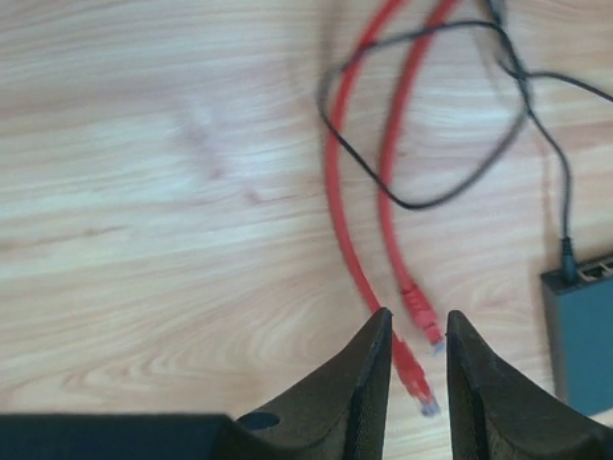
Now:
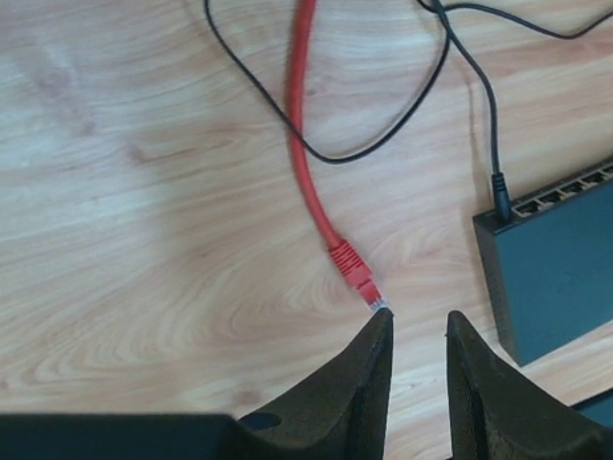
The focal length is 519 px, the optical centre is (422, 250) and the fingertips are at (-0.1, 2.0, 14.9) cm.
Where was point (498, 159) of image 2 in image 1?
[568, 224]
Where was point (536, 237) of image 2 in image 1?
[600, 300]
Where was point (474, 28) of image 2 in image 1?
[557, 104]
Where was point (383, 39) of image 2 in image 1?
[470, 111]
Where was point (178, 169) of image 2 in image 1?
[283, 210]
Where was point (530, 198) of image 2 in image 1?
[597, 262]
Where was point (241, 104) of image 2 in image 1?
[340, 160]
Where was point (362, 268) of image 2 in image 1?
[429, 312]
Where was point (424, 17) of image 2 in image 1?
[509, 94]
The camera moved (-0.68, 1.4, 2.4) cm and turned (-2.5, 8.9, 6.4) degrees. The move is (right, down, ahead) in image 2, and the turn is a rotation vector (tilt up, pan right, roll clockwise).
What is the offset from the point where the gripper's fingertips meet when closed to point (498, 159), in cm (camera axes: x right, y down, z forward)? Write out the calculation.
Match in image 1: (568, 224)
Lens distortion: small
Without the rotation = (568, 224) rotated by (2.5, -8.9, -6.4) degrees = (480, 191)
Shift in y = 191 - 159 = 32 px
Pixels from centre = 191 - 250 = -59 px
Depth = (focal length · move down - pixels from centre · move ahead) / shift = (519 · 1.4 - (-59) · 2.4) / 32 = (726.6 - (-141.6)) / 32 = 868.2 / 32 = 27.1 cm
Right of the camera = (x - centre x) · depth / focal length = (498 - 422) · 27.1 / 519 = 4.0 cm
Down from the camera = (y - centre y) · depth / focal length = (159 - 250) · 27.1 / 519 = -4.8 cm
Offset = (right, down, depth) - fingertips = (4.0, -4.8, 27.1) - (-0.1, 2.0, 14.9) = (4.1, -6.8, 12.2) cm
If I closed now, would that point be between the fingertips? no
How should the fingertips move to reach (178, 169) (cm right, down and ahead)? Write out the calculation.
Match in image 1: (283, 210)
Lens distortion: small
Without the rotation = (283, 210) rotated by (2.5, -8.9, -6.4) degrees = (186, 206)
Shift in y = 206 - 169 = 37 px
Pixels from centre = 206 - 250 = -44 px
Depth = (focal length · move down - pixels from centre · move ahead) / shift = (519 · 1.4 - (-44) · 2.4) / 37 = (726.6 - (-105.6)) / 37 = 832.2 / 37 = 22.5 cm
Right of the camera ≈ -10.7 cm
Down from the camera ≈ -3.6 cm
Offset = (right, down, depth) - fingertips = (-10.7, -3.6, 22.5) - (-0.1, 2.0, 14.9) = (-10.6, -5.6, 7.6) cm
If I closed now, would that point be between the fingertips? no
